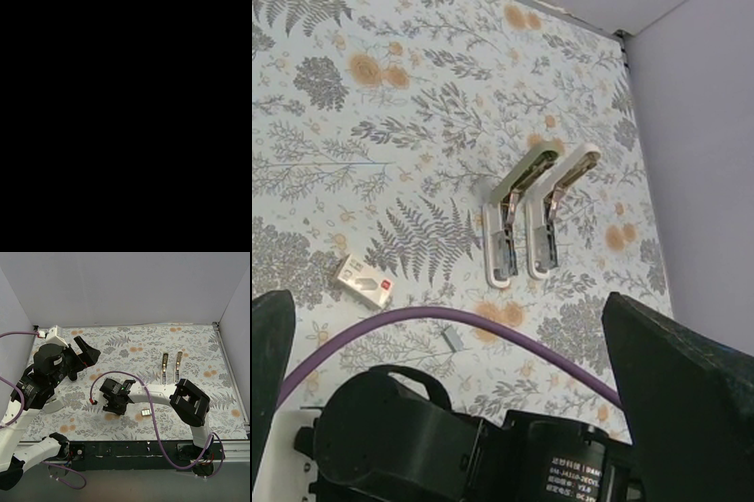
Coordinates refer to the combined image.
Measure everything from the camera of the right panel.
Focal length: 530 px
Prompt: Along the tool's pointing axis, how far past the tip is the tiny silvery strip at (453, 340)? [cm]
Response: approx. 20.2 cm

